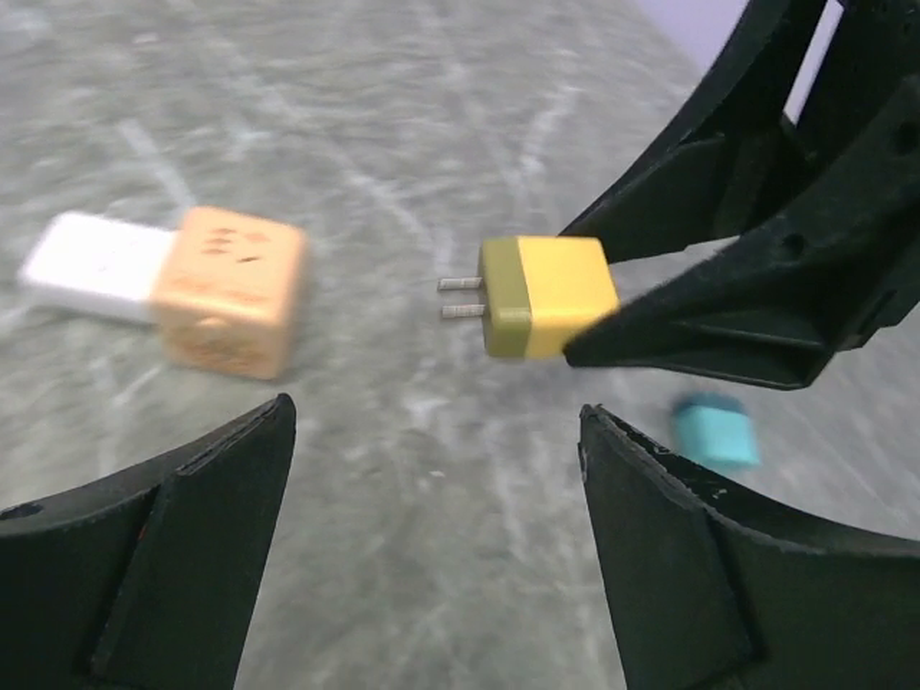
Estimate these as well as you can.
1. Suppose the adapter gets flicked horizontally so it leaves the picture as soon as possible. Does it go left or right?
Left.
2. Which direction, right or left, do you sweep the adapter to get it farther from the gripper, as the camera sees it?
Left.
